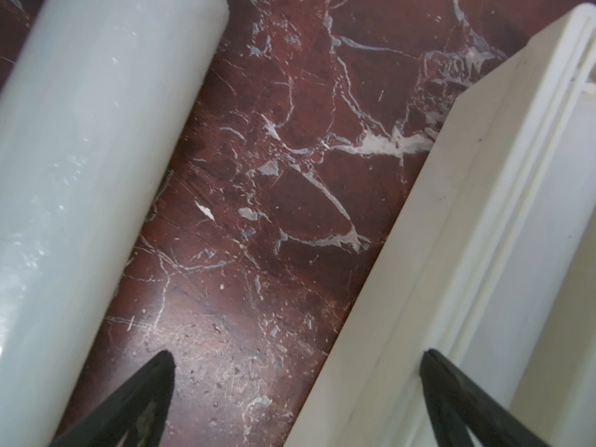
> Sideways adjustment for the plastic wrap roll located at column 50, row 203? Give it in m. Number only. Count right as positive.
-0.099
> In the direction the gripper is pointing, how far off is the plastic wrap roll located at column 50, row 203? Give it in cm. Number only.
2.9
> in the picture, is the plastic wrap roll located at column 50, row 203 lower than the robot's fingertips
no
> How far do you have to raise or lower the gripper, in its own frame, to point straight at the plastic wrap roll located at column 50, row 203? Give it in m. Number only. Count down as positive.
-0.048
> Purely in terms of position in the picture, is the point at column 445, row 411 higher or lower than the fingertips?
lower
